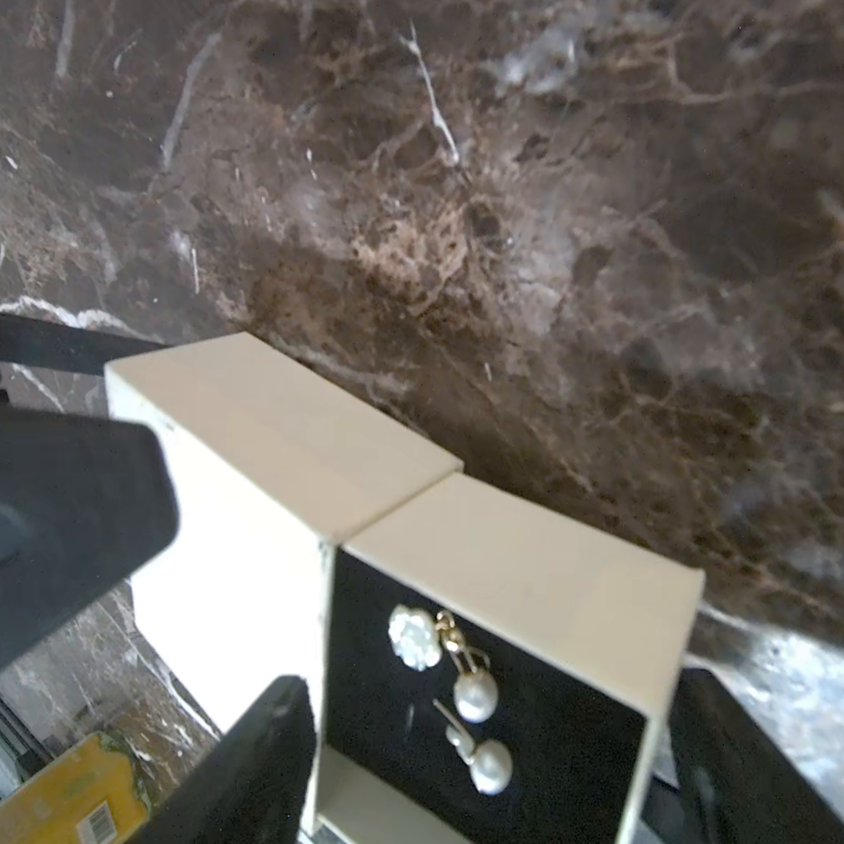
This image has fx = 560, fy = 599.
the cream cardboard jewelry box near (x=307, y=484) side relative to gripper (left/right): Left
the cream cardboard jewelry box ahead of fingertips along the approach axis: 2.4 centimeters
